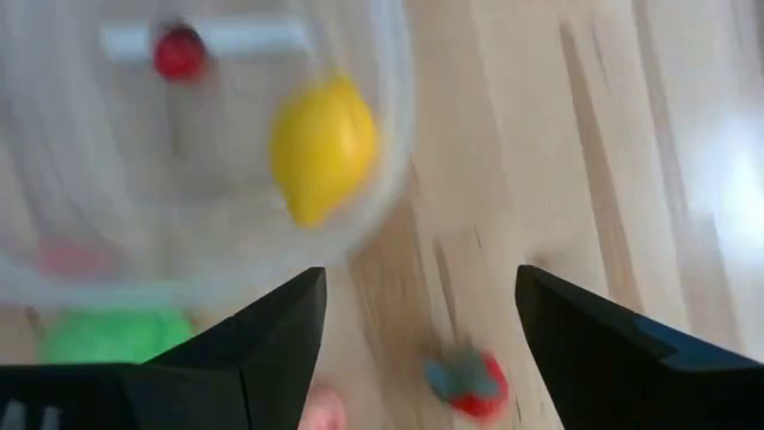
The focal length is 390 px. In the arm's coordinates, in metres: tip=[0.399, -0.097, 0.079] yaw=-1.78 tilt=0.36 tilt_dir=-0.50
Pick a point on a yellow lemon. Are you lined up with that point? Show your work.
Yellow lemon: at (322, 148)
Spot straight below the gripper: (393, 252)
Offset right in the image ≈ -0.031 m
Offset up in the image ≈ 0.043 m
Image right, in the arm's axes = (cos(yaw), sin(yaw)) = (cos(-1.78), sin(-1.78)) = (-0.208, -0.978)
Image up, in the arm's axes = (-sin(yaw), cos(yaw)) = (0.978, -0.208)
Move = offset right × image right + offset up × image up = -0.031 × (-0.208, -0.978) + 0.043 × (0.978, -0.208) = (0.049, 0.021) m
New position = tip + move = (0.399, -0.097) + (0.049, 0.021) = (0.448, -0.076) m
Length of the move = √(0.049² + 0.021²) = 0.053 m
Lined up (within 0.02 m)? 0.053 ≥ 0.02, so no
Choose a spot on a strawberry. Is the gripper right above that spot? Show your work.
Strawberry: at (468, 381)
Spot straight below the gripper: (393, 252)
Offset right in the image ≈ 0.036 m
Offset up in the image ≈ -0.064 m
Image right, in the arm's axes = (cos(yaw), sin(yaw)) = (cos(-1.78), sin(-1.78)) = (-0.208, -0.978)
Image up, in the arm's axes = (-sin(yaw), cos(yaw)) = (0.978, -0.208)
Move = offset right × image right + offset up × image up = 0.036 × (-0.208, -0.978) + (-0.064) × (0.978, -0.208) = (-0.070, -0.022) m
New position = tip + move = (0.399, -0.097) + (-0.070, -0.022) = (0.329, -0.119) m
Length of the move = √((-0.070)² + (-0.022)²) = 0.073 m
Lined up (within 0.02 m)? 0.073 ≥ 0.02, so no
